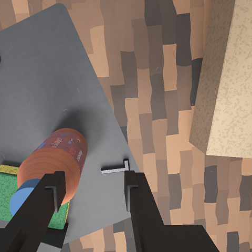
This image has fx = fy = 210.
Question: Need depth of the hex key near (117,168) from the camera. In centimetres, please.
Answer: ~26.7 centimetres

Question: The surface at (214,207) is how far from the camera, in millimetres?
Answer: ~298 millimetres

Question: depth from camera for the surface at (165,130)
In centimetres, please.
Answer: ~26.8 centimetres

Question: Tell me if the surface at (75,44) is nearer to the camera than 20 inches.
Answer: yes

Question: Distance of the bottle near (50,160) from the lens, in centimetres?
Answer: ~16.5 centimetres

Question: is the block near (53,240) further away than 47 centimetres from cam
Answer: no

